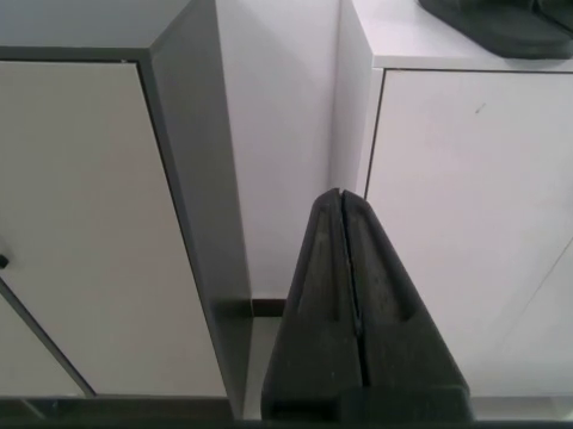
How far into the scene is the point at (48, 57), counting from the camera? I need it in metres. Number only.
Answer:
0.321
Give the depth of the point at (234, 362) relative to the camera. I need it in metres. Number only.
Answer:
0.711
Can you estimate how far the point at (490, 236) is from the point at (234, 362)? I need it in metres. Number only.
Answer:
0.496
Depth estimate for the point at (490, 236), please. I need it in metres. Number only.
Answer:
0.422
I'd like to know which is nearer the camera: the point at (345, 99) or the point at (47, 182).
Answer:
point at (47, 182)
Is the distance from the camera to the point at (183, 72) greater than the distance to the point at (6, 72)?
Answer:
yes
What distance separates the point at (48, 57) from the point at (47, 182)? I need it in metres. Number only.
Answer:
0.129
